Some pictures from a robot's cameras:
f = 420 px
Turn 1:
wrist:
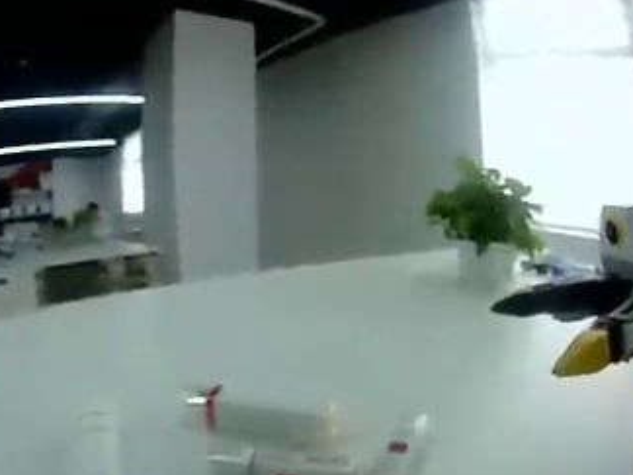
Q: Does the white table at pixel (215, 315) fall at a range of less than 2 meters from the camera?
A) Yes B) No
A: A)
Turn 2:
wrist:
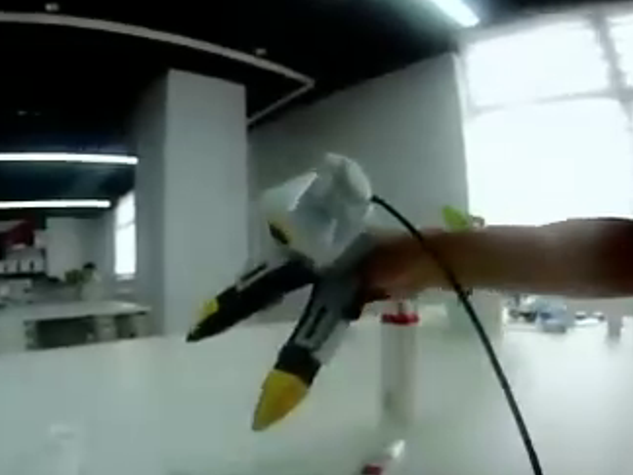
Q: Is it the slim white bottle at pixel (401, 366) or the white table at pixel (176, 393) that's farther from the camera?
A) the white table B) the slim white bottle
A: A)
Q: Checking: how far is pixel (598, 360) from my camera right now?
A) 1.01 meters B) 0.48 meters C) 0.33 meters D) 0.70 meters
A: D)
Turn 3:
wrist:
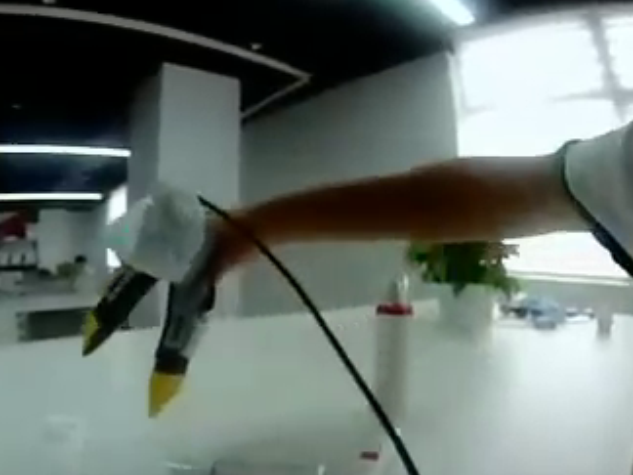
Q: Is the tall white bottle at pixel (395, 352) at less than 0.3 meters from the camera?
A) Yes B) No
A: B)
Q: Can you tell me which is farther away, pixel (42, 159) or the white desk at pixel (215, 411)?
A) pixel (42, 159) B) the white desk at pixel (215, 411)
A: A)
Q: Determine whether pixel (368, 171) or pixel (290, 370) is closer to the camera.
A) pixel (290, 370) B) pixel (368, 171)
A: A)
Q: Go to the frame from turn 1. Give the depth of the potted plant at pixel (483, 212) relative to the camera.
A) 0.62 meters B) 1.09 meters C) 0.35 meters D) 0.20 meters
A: B)
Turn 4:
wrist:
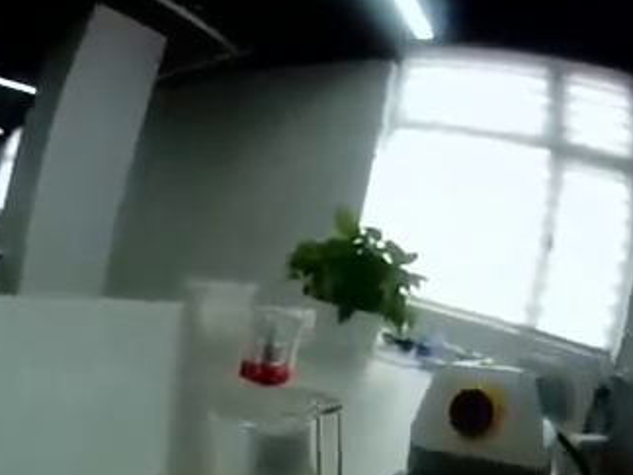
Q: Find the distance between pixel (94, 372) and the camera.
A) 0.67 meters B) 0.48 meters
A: B)
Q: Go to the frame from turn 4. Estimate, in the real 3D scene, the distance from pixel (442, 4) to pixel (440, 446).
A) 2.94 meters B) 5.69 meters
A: A)
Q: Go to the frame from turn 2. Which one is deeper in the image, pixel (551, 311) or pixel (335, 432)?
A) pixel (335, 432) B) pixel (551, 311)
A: B)
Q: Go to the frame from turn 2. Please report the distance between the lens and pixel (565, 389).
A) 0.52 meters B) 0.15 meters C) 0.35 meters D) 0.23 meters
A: A)
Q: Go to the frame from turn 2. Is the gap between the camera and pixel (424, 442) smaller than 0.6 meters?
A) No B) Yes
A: B)
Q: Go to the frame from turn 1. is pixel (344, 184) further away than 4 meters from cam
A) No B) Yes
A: A)
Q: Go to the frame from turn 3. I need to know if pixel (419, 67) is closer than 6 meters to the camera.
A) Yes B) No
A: A)
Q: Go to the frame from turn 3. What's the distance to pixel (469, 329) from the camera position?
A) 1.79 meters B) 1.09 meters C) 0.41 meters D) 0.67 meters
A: B)
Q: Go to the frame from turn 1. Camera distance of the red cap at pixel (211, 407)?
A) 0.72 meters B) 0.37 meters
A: B)
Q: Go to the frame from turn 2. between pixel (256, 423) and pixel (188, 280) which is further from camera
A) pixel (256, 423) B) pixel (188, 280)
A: B)
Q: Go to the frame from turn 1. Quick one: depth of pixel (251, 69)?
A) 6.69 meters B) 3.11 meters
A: B)
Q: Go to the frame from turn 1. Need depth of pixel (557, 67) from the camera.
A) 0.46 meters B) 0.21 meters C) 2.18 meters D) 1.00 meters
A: C)
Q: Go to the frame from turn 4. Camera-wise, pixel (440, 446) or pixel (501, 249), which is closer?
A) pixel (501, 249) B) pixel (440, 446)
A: B)
